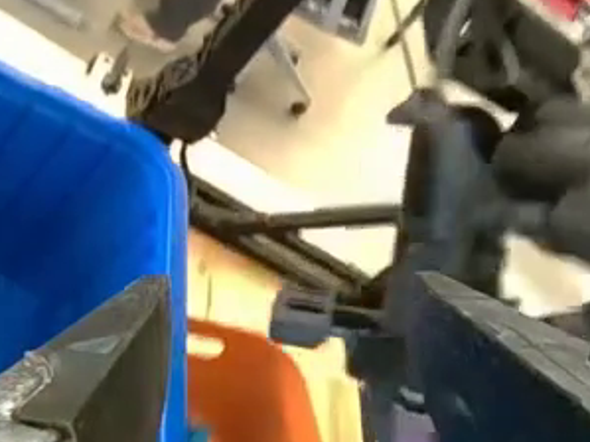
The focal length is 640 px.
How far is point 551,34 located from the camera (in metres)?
0.337

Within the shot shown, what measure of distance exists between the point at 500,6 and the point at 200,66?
1.189 ft

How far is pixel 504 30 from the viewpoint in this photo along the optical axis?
13.03 inches

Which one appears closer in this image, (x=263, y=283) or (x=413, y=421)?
(x=413, y=421)

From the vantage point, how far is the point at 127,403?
0.077 m

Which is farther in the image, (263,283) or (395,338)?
(263,283)

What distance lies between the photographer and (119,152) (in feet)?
1.434

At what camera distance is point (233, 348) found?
1.807ft

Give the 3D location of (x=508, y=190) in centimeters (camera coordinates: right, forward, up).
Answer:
(10.0, 31.2, 1.5)

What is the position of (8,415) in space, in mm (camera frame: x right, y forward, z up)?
(-27, 59, -18)

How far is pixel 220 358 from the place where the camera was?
552 mm

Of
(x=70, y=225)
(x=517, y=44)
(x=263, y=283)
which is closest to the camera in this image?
(x=517, y=44)

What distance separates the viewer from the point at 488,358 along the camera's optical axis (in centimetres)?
8.3

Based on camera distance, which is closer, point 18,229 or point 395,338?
point 395,338

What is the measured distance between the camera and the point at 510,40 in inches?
13.02

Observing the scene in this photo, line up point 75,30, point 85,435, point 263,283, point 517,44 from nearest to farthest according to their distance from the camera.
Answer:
point 85,435 < point 517,44 < point 263,283 < point 75,30

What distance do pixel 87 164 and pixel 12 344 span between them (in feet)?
0.565

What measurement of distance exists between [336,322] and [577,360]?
0.283 metres

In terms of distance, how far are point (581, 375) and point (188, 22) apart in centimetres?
256.8

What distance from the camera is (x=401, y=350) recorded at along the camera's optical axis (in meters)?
0.350

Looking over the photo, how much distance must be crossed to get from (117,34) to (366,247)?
1.914m

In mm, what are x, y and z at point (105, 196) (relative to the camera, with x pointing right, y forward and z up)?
(-138, 454, 18)

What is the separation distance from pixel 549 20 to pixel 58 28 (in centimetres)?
223.2
